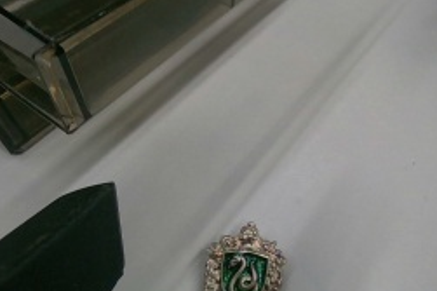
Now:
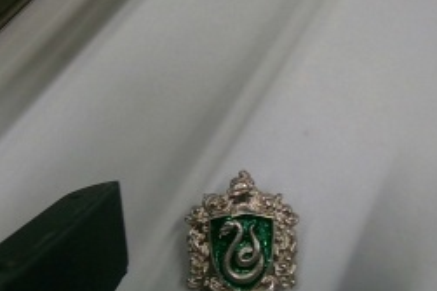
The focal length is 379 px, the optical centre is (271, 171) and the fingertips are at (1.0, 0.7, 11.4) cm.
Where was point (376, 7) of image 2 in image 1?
[361, 116]
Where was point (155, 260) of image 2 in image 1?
[179, 279]
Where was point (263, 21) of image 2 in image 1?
[277, 117]
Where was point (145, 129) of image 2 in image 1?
[183, 184]
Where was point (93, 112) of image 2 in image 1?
[146, 167]
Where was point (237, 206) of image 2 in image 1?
[244, 246]
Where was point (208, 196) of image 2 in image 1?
[224, 236]
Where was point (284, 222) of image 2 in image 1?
[276, 261]
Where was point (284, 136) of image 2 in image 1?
[282, 201]
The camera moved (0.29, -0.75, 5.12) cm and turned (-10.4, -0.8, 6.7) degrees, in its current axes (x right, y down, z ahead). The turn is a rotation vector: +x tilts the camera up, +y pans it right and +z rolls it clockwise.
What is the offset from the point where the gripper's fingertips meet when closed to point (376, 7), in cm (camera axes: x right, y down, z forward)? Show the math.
Match in image 1: (361, 116)
Lens distortion: small
With the camera's turn undone = (361, 116) rotated by (10.4, 0.8, -6.7) degrees = (359, 32)
Shift in y = 32 − 7 = 25 px
Pixels from centre = 32 − 171 = -139 px
Depth = (focal length × move down − pixels from centre × move ahead) ÷ shift = (379 × (-0.75) − (-139) × 5.12) ÷ 25 = (-284.25 − (-711.68)) ÷ 25 = 427.43 ÷ 25 = 17.1 cm
Right of the camera = (x − centre x) × depth ÷ focal length = (376 − 271) × 17.1 ÷ 379 = 4.7 cm
Down from the camera = (y − centre y) × depth ÷ focal length = (7 − 171) × 17.1 ÷ 379 = -7.4 cm
From the fingertips = (right, down, depth) − fingertips = (4.7, -7.4, 17.1) − (1.0, 0.7, 11.4) = (3.7, -8.1, 5.7) cm
If I closed now, would that point be between the fingertips? no
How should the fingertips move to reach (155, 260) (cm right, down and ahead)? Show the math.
Match in image 1: (179, 279)
Lens distortion: small
With the camera's turn undone = (179, 279) rotated by (10.4, 0.8, -6.7) degrees = (197, 217)
Shift in y = 217 − 260 = -43 px
Pixels from centre = 217 − 171 = 46 px
Depth = (focal length × move down − pixels from centre × move ahead) ÷ shift = (379 × (-0.75) − 46 × 5.12) ÷ (-43) = (-284.25 − 235.52) ÷ (-43) = -519.77 ÷ (-43) = 12.1 cm
Right of the camera = (x − centre x) × depth ÷ focal length = (155 − 271) × 12.1 ÷ 379 = -3.7 cm
Down from the camera = (y − centre y) × depth ÷ focal length = (260 − 171) × 12.1 ÷ 379 = 2.8 cm
From the fingertips = (right, down, depth) − fingertips = (-3.7, 2.8, 12.1) − (1.0, 0.7, 11.4) = (-4.7, 2.1, 0.7) cm
If I closed now, would that point be between the fingertips? no
